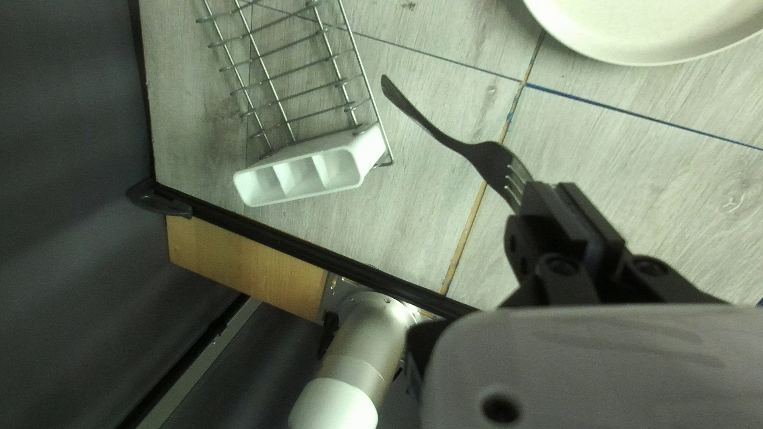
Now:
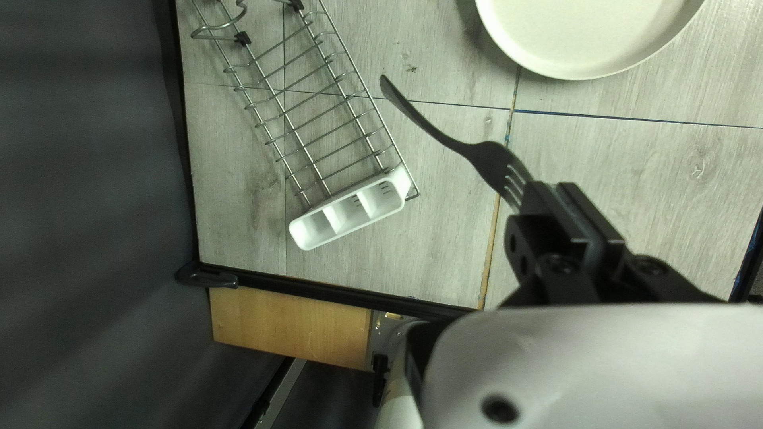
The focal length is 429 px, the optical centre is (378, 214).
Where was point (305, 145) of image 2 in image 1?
[272, 78]
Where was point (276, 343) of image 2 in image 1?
[231, 278]
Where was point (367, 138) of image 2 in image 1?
[343, 85]
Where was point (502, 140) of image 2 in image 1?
[503, 118]
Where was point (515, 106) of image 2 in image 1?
[528, 79]
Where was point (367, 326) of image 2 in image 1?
[323, 284]
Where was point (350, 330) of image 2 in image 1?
[305, 283]
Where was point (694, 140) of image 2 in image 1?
[740, 167]
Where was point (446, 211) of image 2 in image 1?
[423, 186]
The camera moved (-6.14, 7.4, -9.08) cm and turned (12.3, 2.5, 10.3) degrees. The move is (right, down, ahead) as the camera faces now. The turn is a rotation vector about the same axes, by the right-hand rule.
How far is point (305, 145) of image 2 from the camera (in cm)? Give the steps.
Match in image 1: (272, 78)
Lens distortion: small
Corrected for the turn = (272, 78) rotated by (-12.3, -2.5, -10.3) degrees = (242, 195)
Disparity in x = 242 - 305 = -63 px
Pixels from centre = 242 - 378 = -136 px
Depth = (focal length * move right - pixels from centre * move ahead) / disparity = (429 * (-6.14) - (-136) * (-9.08)) / (-63) = (-2634.06 - 1234.88) / (-63) = -3868.94 / (-63) = 61.4 cm
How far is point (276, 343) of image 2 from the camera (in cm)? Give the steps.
Match in image 1: (231, 278)
Lens distortion: small
Corrected for the turn = (231, 278) rotated by (-12.3, -2.5, -10.3) degrees = (223, 408)
Disparity in y = 408 - 343 = 65 px
Pixels from centre = 408 - 214 = 194 px
Depth = (focal length * move down - pixels from centre * move ahead) / disparity = (429 * 7.4 - 194 * (-9.08)) / 65 = (3174.6 - (-1761.52)) / 65 = 4936.12 / 65 = 75.9 cm
